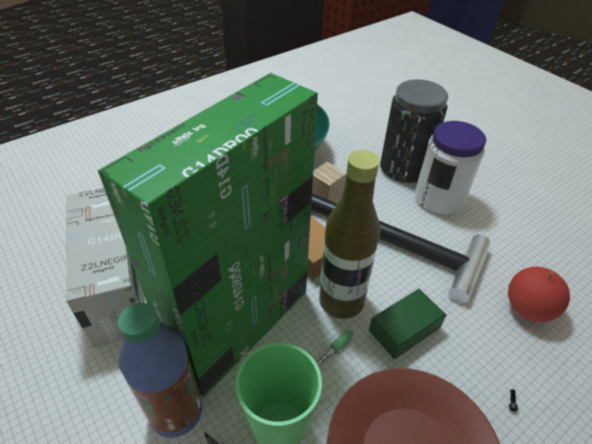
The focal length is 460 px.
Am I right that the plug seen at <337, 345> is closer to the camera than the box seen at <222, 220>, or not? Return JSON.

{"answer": false}

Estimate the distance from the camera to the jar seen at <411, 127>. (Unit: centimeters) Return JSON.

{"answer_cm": 68.7}

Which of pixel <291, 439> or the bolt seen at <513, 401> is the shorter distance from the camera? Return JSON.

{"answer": "pixel <291, 439>"}

